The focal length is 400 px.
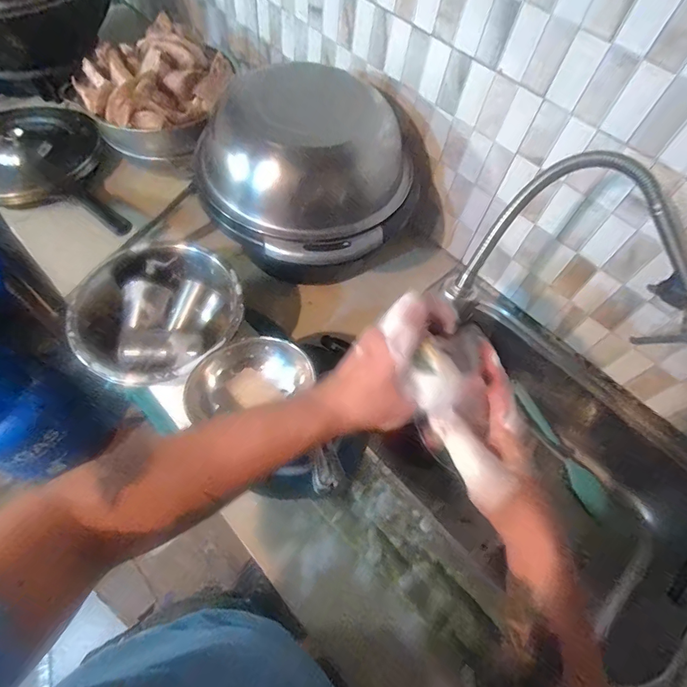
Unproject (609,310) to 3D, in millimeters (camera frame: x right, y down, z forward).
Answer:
(395, -48, 612)

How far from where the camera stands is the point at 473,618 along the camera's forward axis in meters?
0.465

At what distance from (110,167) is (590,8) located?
2.713 ft

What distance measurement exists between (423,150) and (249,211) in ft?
1.052

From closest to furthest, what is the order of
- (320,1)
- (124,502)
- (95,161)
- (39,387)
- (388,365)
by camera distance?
1. (124,502)
2. (388,365)
3. (320,1)
4. (95,161)
5. (39,387)

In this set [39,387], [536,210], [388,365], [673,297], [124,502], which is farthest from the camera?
[39,387]

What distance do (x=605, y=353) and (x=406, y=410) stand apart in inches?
18.90

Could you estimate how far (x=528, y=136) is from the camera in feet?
1.827

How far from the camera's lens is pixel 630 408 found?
664 mm

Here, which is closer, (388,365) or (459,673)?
(388,365)

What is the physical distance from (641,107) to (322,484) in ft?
1.893

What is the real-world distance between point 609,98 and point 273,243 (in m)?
0.440

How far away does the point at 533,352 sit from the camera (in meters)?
0.751

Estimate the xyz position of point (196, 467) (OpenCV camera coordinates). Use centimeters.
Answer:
(-11.7, 9.8, 31.7)

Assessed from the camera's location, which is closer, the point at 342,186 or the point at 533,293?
the point at 342,186

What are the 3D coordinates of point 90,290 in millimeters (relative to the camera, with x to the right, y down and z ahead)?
(-381, -78, 601)

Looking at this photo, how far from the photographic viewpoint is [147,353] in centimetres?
53.9

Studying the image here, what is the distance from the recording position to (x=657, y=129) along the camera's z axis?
455 millimetres

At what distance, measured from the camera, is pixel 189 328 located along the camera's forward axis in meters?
0.611

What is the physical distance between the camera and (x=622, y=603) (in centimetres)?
59.9

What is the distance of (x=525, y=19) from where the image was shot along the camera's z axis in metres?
0.485

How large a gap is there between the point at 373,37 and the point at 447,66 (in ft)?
0.457

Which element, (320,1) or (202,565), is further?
(202,565)
